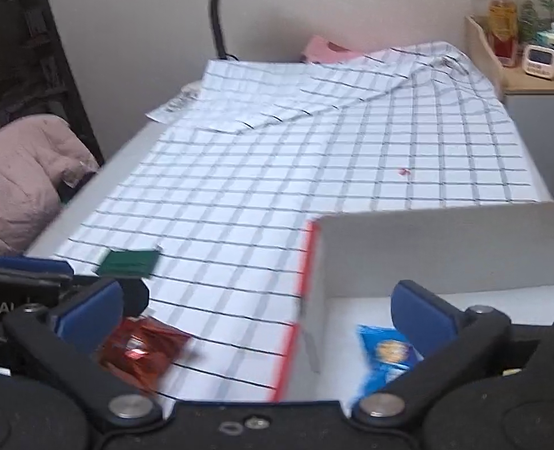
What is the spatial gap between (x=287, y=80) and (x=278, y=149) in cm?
30.5

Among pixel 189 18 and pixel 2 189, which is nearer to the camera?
pixel 2 189

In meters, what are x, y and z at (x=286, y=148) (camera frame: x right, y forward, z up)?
(0.017, 0.746, 0.136)

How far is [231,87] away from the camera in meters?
0.98

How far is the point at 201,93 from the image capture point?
3.273 feet

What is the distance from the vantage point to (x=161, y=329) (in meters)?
0.40

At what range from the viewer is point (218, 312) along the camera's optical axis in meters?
0.47

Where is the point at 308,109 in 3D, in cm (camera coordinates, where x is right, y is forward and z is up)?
(6.6, 84.8, 23.5)

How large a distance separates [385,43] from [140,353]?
100.3 cm

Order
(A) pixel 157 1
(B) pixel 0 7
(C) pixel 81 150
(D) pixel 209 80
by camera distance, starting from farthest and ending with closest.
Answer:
(B) pixel 0 7, (C) pixel 81 150, (A) pixel 157 1, (D) pixel 209 80

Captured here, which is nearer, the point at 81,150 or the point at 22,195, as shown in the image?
the point at 22,195

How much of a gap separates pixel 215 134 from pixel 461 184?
489 mm

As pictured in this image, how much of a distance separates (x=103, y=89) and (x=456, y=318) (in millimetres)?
1458

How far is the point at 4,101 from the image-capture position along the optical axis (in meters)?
2.96

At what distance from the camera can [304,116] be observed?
83.8 centimetres

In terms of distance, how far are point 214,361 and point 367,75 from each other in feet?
2.35

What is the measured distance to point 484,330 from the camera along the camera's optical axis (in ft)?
0.27

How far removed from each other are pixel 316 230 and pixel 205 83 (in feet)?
2.40

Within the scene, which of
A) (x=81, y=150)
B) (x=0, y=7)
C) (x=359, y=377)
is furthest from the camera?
(x=0, y=7)

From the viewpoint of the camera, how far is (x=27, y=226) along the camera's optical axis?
1.01 meters

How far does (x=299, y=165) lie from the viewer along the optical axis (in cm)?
68.9

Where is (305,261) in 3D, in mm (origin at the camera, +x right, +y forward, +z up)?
(24, 361, -31)
